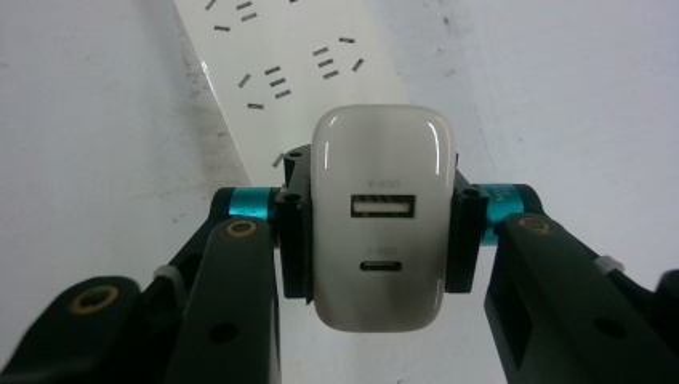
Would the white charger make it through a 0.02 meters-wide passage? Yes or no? No.
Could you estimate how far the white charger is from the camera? 0.090 meters.
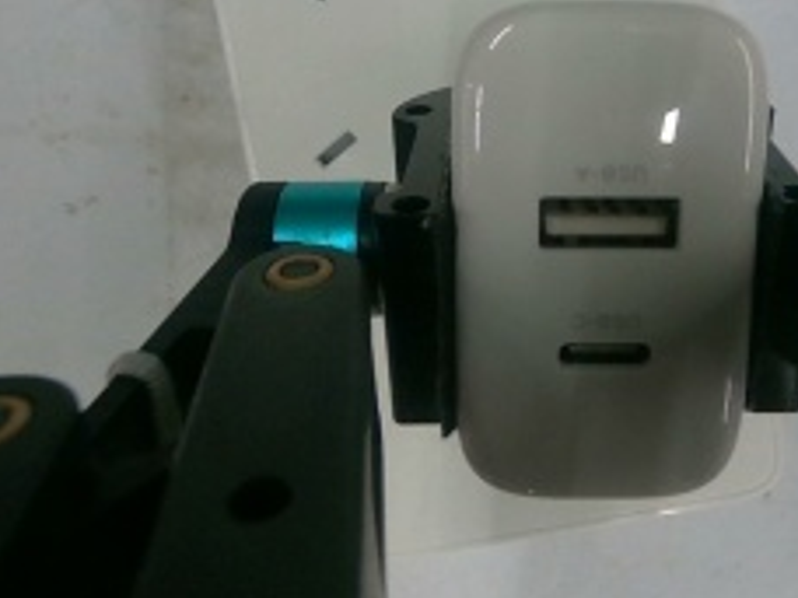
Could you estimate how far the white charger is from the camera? 0.090 meters.
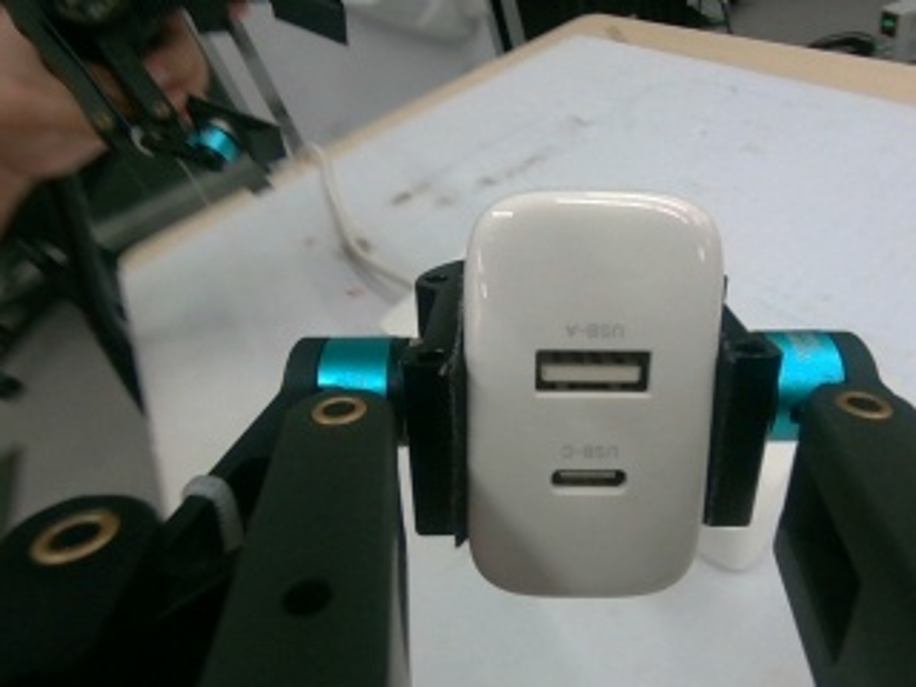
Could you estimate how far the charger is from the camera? 0.086 meters.
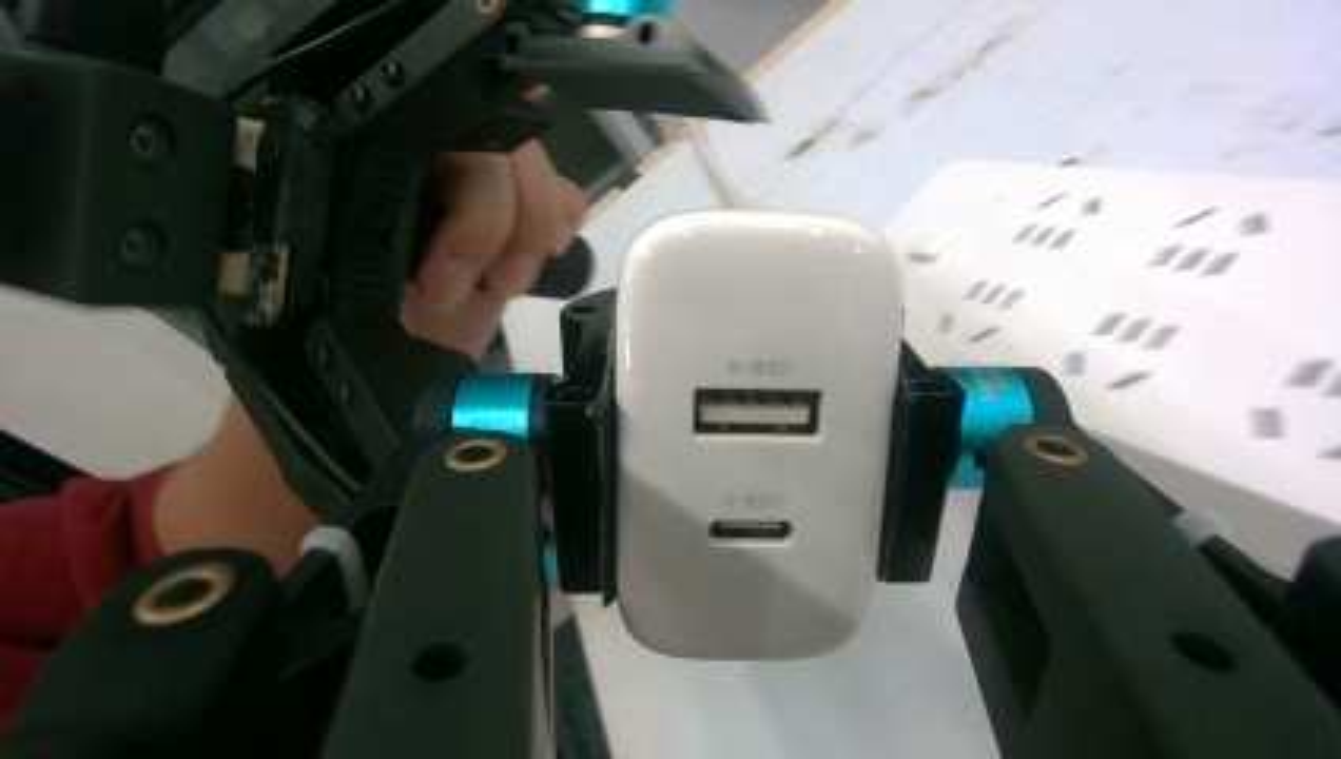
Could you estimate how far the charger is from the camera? 0.090 meters.
